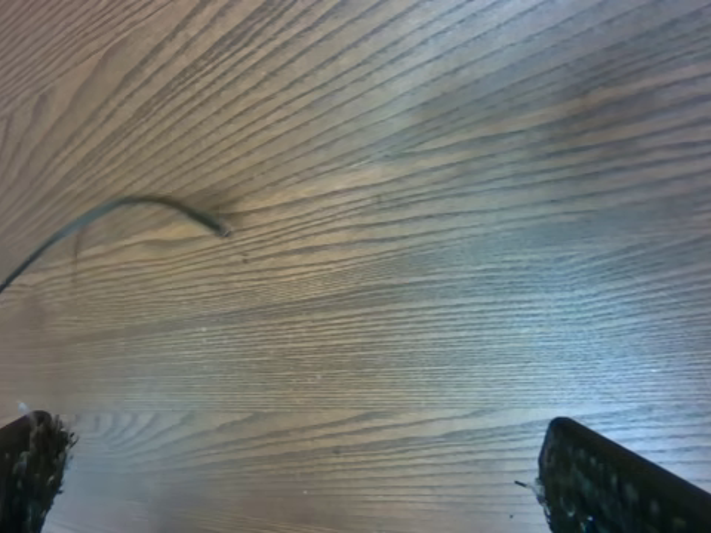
> Between the spot at (221,240) and the spot at (101,400), how far is it? (Unit: inches)
10.3
> the depth at the spot at (86,339)? (Unit: inches)
16.8
> Give the 3D distance separating the spot at (154,399) and the spot at (408,243). (Unit: inches)
11.5
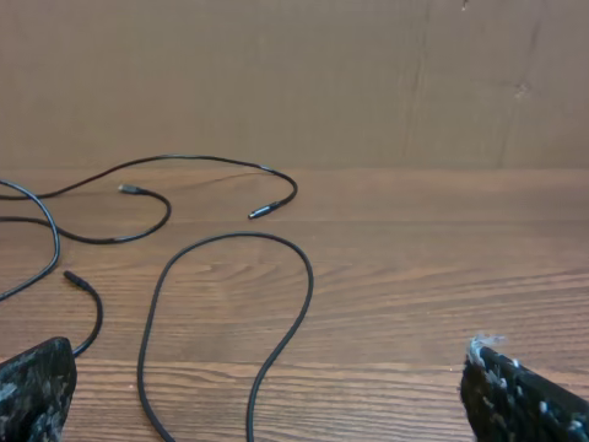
> Between the spot at (260,77) and the spot at (390,324), how far is it? (Unit: inches)
15.1
> the depth at the spot at (457,383)? (Unit: inches)
11.2
> Give the 3D distance separating the spot at (124,387) and the spot at (276,232). (Unit: inches)
9.1
